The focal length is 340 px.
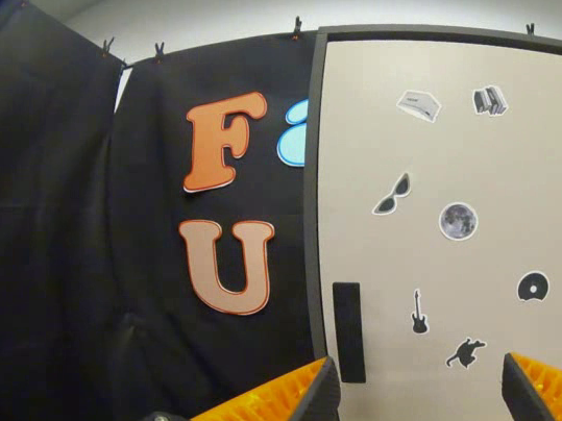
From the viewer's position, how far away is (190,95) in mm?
1098

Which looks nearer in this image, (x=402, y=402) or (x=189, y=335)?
(x=402, y=402)

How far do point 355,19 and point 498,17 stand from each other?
1.841 feet

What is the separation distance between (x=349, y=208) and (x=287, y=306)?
621 mm

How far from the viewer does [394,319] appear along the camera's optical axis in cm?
32.5

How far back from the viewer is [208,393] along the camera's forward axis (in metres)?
0.965

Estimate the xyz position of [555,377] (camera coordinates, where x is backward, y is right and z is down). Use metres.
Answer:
(-0.082, 0.095, 0.076)

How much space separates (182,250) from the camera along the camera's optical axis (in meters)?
1.023

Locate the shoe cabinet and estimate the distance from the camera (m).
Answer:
[458, 258], 0.308 m

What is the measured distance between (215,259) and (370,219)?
713 millimetres

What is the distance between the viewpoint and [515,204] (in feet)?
0.957

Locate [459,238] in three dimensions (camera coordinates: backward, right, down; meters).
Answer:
(-0.310, 0.178, 0.033)

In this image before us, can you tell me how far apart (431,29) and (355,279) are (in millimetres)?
358

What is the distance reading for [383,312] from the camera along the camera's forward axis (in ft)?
1.081

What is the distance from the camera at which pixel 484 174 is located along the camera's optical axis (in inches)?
12.04

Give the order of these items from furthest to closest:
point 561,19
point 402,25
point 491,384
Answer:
point 561,19 → point 402,25 → point 491,384

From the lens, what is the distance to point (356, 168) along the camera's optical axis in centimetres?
35.1
